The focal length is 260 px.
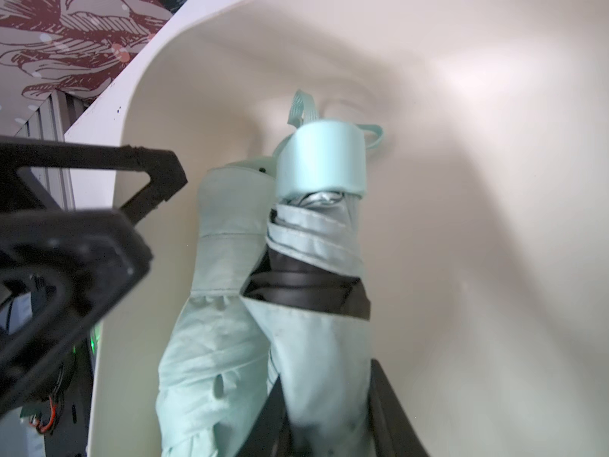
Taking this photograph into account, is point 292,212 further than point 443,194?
No

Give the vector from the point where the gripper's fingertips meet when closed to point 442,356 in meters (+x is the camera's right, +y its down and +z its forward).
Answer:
(0.067, 0.016, 0.040)

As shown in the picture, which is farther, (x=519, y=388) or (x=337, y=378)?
(x=519, y=388)

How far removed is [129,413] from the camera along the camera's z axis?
15.8 centimetres

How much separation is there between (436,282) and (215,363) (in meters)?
0.123

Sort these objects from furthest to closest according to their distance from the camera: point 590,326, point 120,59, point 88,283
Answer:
1. point 120,59
2. point 590,326
3. point 88,283

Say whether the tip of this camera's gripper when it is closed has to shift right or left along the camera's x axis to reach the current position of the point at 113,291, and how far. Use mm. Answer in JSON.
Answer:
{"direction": "left", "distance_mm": 52}

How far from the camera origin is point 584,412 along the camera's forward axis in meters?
0.106

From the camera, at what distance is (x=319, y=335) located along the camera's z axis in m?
0.067

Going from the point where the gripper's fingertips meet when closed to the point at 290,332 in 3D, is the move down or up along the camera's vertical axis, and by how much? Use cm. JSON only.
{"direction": "up", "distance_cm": 2.4}

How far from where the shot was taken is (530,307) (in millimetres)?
118

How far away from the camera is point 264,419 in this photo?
0.224 feet

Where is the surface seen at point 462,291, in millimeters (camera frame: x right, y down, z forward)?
(87, 32, 133)

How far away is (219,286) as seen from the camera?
14.0cm

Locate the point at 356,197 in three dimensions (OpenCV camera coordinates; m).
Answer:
(0.018, -0.009, 0.083)

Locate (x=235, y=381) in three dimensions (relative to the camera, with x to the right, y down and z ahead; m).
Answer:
(-0.033, 0.069, 0.128)

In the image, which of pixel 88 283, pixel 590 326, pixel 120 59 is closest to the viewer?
pixel 88 283

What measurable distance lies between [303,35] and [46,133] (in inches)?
16.80

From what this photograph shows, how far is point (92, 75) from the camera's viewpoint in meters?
0.381

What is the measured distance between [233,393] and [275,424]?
0.070 metres

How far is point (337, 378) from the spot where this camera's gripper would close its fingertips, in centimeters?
3.2

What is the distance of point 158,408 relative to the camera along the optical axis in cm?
13.4

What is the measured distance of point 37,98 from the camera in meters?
0.386

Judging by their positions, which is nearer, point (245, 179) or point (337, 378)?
point (337, 378)

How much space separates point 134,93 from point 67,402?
0.291 m

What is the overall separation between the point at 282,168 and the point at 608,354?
6.44 inches

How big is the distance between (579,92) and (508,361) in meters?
0.131
